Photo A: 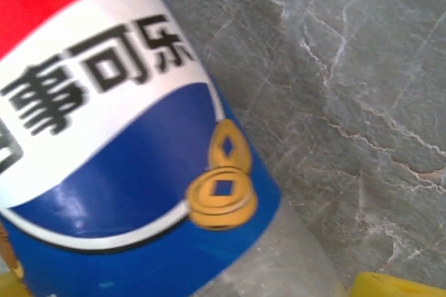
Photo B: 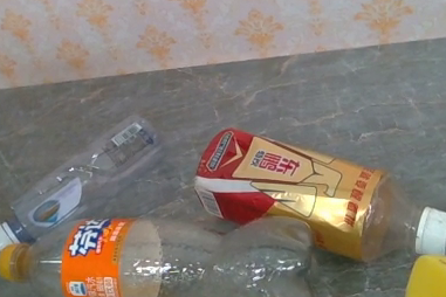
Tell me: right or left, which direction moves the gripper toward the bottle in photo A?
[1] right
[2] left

[2] left

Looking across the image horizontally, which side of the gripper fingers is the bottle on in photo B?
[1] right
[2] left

[2] left

